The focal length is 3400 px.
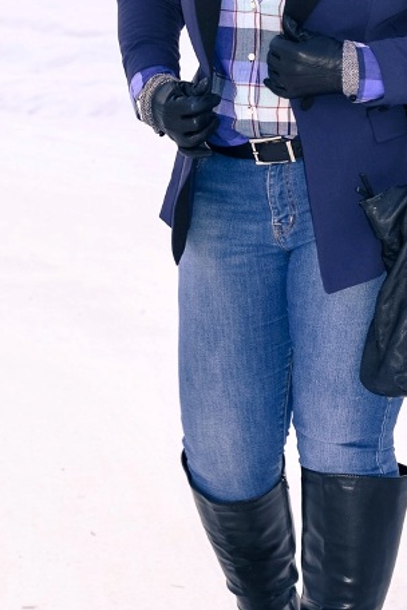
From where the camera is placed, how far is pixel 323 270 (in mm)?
5674

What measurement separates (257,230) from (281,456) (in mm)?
577

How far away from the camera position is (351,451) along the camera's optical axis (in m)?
5.79

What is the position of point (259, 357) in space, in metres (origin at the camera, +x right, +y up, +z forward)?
(0.10, -0.09, 5.94)

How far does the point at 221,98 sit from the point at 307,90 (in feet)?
1.24

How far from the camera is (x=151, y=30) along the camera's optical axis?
630cm

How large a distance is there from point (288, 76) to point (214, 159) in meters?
0.54

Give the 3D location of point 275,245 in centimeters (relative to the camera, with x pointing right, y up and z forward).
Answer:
(12, 10, 582)

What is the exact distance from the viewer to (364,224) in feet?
18.7

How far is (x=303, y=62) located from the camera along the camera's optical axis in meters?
5.41

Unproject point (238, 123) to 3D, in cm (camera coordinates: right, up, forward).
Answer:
(6, 31, 577)

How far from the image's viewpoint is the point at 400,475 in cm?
593

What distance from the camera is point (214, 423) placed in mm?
6027

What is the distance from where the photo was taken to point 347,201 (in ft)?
18.7

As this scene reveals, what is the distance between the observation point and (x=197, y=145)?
572 cm

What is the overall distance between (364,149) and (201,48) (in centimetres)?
33

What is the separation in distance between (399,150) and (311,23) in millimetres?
350

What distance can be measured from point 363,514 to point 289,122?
680 mm
